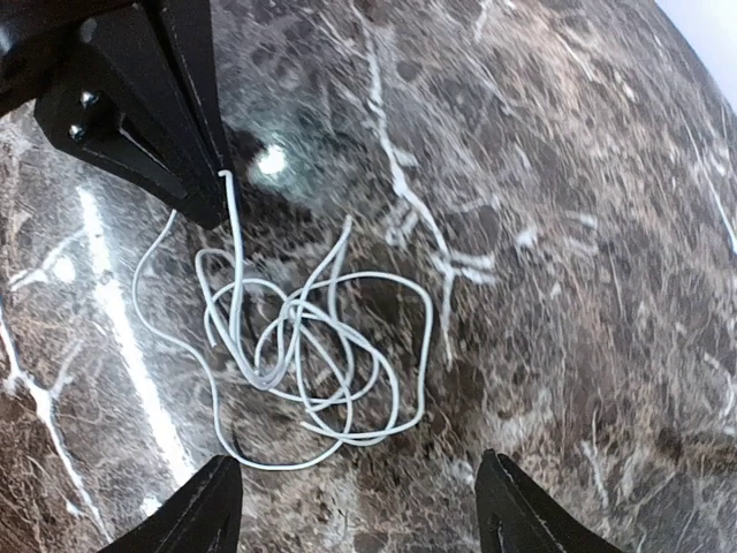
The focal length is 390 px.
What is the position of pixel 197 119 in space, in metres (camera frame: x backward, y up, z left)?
(-0.111, 0.050, 0.051)

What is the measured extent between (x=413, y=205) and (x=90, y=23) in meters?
0.154

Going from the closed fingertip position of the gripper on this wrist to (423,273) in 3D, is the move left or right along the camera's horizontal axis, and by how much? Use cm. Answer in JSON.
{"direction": "right", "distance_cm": 3.0}

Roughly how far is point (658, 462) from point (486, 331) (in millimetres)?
148

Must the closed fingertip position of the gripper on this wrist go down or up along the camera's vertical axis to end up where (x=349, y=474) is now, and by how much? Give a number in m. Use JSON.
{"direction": "down", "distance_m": 0.035}

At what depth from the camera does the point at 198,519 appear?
0.069 meters

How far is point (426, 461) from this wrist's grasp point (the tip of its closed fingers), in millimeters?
84

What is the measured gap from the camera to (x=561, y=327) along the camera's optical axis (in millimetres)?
182

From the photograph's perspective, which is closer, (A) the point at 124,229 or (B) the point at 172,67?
(B) the point at 172,67

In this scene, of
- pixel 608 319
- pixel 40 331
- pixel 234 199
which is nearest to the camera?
pixel 234 199

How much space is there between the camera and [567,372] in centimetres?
17.8

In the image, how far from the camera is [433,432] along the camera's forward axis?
0.550 feet

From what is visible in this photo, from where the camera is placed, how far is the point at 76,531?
0.140 meters

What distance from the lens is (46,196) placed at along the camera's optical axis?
17.2 centimetres

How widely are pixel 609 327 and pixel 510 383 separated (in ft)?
0.227

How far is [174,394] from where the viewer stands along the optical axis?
6.33 inches

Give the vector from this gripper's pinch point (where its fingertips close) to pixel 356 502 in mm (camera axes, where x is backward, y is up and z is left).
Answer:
(-65, -49, 1)

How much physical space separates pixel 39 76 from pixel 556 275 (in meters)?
0.234

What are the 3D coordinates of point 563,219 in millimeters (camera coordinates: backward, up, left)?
(-194, 32, -112)

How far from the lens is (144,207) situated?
17.6cm

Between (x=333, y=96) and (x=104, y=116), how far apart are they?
0.121m

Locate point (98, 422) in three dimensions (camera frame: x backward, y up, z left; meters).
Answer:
(-0.154, -0.070, 0.125)

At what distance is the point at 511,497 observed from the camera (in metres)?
0.075

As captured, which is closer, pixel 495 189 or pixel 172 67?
pixel 172 67

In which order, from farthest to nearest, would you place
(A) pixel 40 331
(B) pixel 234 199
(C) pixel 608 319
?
(C) pixel 608 319, (A) pixel 40 331, (B) pixel 234 199

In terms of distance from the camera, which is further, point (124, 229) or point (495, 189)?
point (495, 189)

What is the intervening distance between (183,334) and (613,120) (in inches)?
11.30
